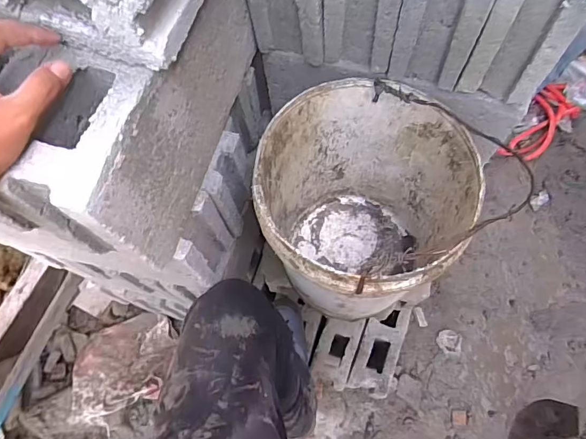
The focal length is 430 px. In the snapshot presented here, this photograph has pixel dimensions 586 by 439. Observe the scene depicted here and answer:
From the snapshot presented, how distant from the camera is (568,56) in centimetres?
145.6

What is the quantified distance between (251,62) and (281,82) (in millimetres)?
75

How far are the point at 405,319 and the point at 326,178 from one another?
42.7cm

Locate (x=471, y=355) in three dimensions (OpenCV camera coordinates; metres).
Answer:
(0.573, 0.437, 1.324)

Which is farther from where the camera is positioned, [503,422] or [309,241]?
[503,422]

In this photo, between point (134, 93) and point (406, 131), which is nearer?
point (134, 93)

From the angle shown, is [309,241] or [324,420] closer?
[309,241]

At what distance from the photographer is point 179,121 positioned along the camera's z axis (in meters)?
0.461

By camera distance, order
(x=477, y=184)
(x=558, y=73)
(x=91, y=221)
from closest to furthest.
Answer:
(x=91, y=221) < (x=477, y=184) < (x=558, y=73)

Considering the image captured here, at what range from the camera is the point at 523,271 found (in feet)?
4.632

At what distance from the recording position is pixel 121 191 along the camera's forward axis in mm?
385

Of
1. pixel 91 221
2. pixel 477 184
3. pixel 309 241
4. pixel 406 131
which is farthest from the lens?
pixel 309 241

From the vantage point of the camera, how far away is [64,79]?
37.0 cm

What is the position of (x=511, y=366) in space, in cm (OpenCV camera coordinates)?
(69.7, 47.0, 130.2)

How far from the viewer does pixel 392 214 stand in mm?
889

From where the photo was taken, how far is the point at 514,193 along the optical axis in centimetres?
148.6

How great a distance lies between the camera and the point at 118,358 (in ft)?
4.347

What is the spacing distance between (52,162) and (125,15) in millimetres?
129

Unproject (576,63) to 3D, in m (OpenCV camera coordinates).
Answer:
(1.076, -0.593, 1.531)

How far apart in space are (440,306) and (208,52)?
1.201m

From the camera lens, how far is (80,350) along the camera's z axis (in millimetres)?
1355

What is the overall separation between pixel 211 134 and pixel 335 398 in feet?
3.360

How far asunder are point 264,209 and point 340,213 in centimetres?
39.8
